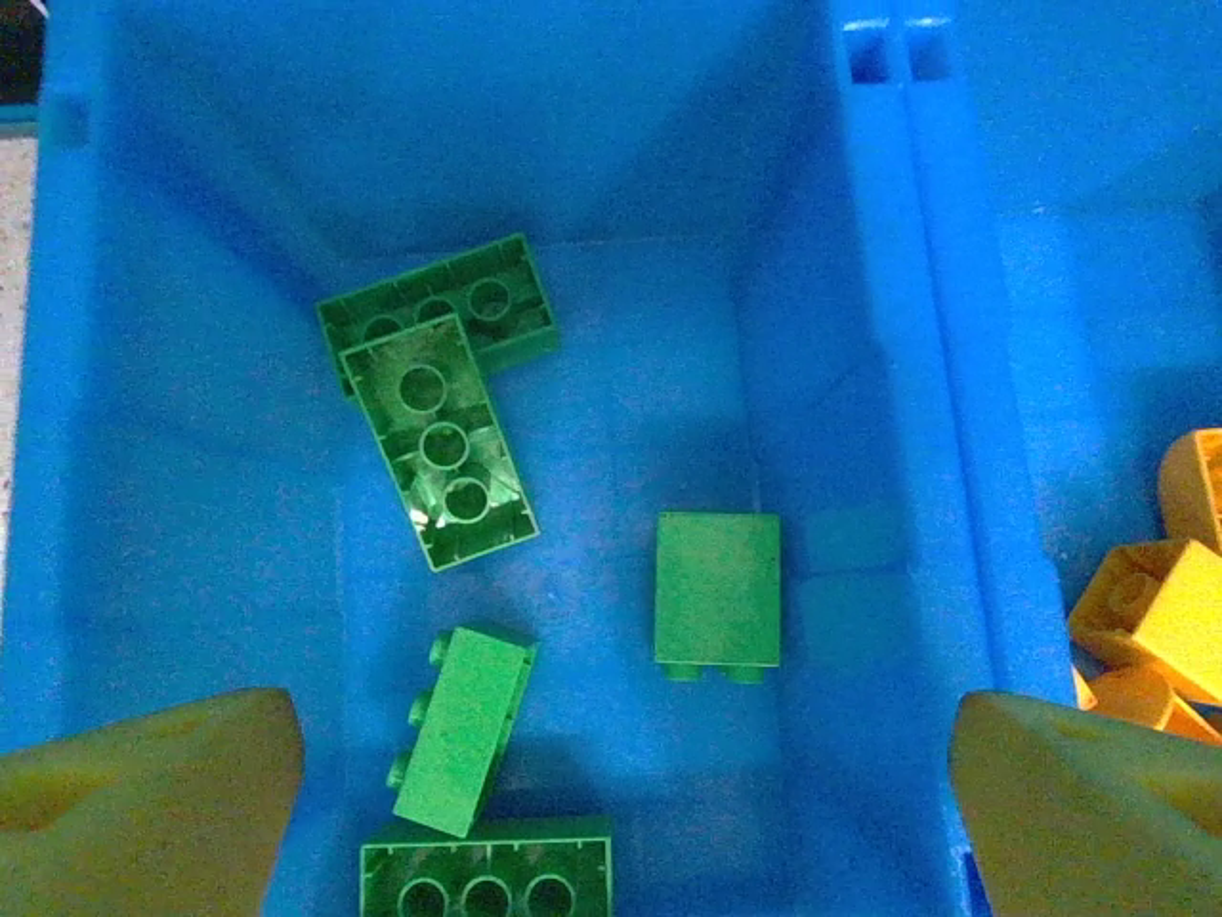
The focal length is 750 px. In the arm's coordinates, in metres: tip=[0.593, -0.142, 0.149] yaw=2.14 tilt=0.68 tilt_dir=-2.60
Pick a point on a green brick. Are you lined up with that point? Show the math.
Green brick: at (443, 778)
Where the gripper would land, going straight down: (617, 667)
Offset right in the picture ≈ -0.042 m
Offset up in the picture ≈ -0.024 m
Picture right, in the arm's axes = (cos(yaw), sin(yaw)) = (cos(2.14), sin(2.14)) = (-0.539, 0.842)
Picture up, in the arm's axes = (-sin(yaw), cos(yaw)) = (-0.842, -0.539)
Move = offset right · picture right + offset up · picture up = -0.042 · (-0.539, 0.842) + (-0.024) · (-0.842, -0.539) = (0.043, -0.022) m
New position = tip + move = (0.593, -0.142) + (0.043, -0.022) = (0.636, -0.164) m
Distance to move = √(0.043² + (-0.022)²) = 0.048 m
Lined up (within 0.02 m)? 0.048 ≥ 0.02, so no
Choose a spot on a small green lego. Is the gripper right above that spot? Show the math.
Small green lego: at (485, 285)
Where the gripper would land, going straight down: (617, 667)
Offset right in the picture ≈ -0.037 m
Offset up in the picture ≈ 0.106 m
Picture right, in the arm's axes = (cos(yaw), sin(yaw)) = (cos(2.14), sin(2.14)) = (-0.539, 0.842)
Picture up, in the arm's axes = (-sin(yaw), cos(yaw)) = (-0.842, -0.539)
Move = offset right · picture right + offset up · picture up = -0.037 · (-0.539, 0.842) + 0.106 · (-0.842, -0.539) = (-0.069, -0.088) m
New position = tip + move = (0.593, -0.142) + (-0.069, -0.088) = (0.524, -0.230) m
Distance to move = √((-0.069)² + (-0.088)²) = 0.112 m
Lined up (within 0.02 m)? 0.112 ≥ 0.02, so no
